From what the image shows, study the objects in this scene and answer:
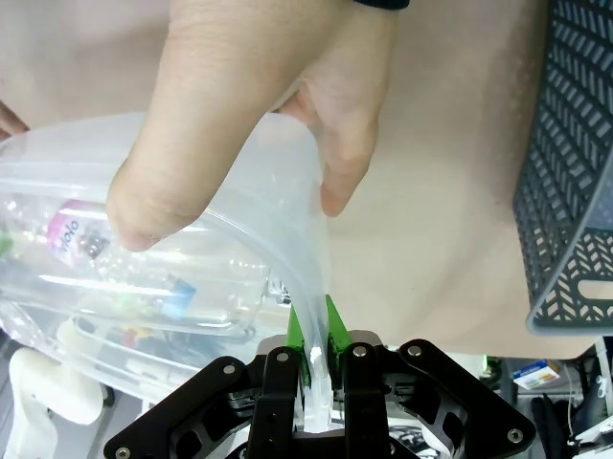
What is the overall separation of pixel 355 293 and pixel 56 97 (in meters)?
0.431

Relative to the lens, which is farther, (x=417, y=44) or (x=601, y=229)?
(x=601, y=229)

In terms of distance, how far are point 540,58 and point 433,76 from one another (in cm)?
8.8

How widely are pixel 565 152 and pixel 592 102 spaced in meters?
0.046

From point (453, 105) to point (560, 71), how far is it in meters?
0.091

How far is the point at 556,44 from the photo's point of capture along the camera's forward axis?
0.165 m

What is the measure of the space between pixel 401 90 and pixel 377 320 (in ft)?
1.041

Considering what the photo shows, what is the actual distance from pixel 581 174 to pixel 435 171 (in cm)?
14.0

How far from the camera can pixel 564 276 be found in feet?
0.845

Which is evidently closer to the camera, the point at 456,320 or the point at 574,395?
the point at 456,320

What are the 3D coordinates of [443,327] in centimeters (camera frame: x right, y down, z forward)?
(18.9, 12.6, 44.3)

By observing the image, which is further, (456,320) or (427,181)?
(456,320)

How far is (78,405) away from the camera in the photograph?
54.7 cm

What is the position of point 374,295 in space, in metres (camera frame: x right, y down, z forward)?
(0.084, 0.073, 0.420)

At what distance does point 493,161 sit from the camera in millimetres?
262

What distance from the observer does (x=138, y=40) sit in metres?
0.243

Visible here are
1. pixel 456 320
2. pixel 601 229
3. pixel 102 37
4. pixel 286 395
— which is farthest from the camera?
pixel 456 320

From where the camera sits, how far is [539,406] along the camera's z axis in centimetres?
198.6

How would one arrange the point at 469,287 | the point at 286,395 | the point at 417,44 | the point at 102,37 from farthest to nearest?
the point at 469,287
the point at 102,37
the point at 417,44
the point at 286,395

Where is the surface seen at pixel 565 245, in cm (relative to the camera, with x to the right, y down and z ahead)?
(16.0, 0.5, 17.3)

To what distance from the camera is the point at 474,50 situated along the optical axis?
0.203 metres

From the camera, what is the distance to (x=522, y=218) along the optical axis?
0.856 feet

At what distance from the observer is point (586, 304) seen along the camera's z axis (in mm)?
236
